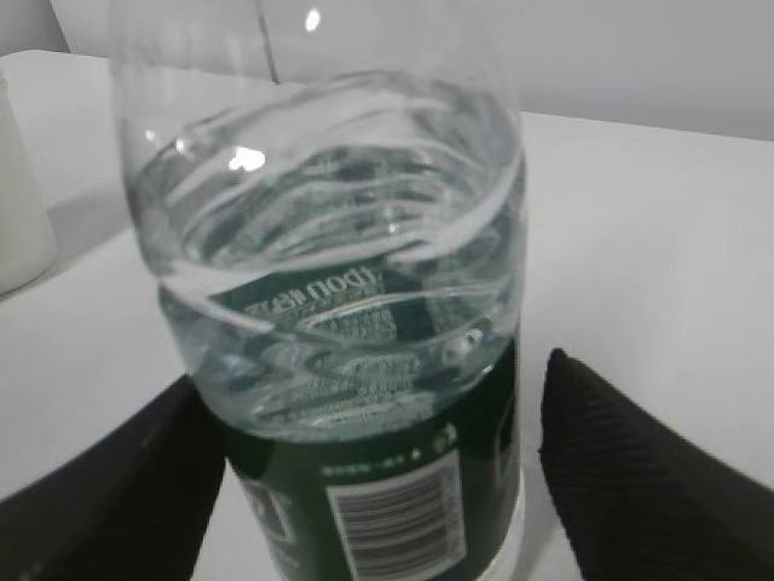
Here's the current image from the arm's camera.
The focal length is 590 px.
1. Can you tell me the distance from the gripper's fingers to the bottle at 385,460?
0.03 meters
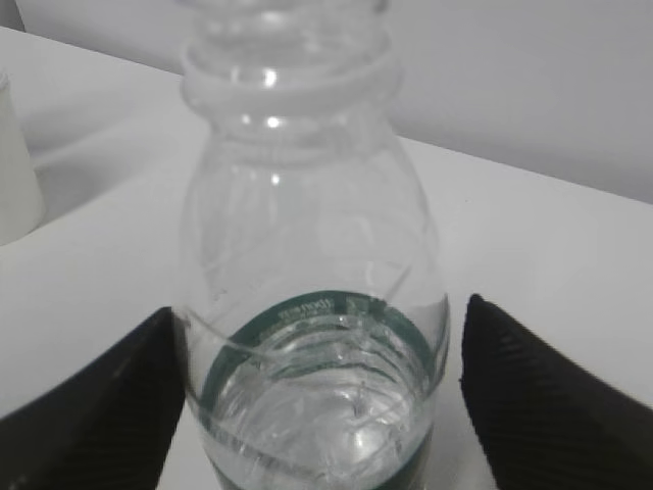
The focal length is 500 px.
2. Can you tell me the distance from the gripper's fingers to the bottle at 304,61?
0.34 meters
